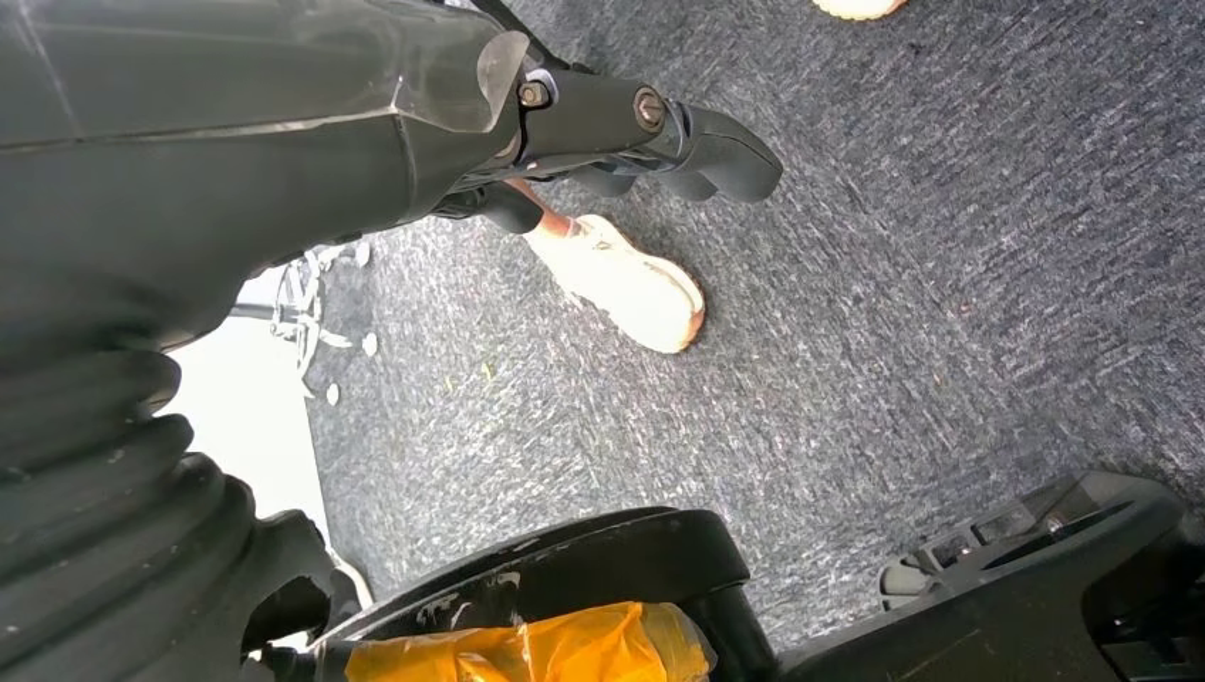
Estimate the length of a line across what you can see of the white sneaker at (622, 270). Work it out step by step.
True size ≈ 8.8 cm
Edge pixels: (598, 307), (636, 250)
Apparent size = √((636 - 598)² + (307 - 250)²) = 69 px
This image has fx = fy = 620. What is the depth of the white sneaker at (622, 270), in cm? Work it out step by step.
Depth = focal length · true size / apparent size = 620 · 8.8 / 69 = 79.1 cm
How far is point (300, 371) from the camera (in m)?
1.49
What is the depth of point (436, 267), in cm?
114.9
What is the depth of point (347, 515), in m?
1.26
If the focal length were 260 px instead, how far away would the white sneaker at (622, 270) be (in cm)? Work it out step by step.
Depth = focal length · true size / apparent size = 260 · 8.8 / 69 = 33.2 cm
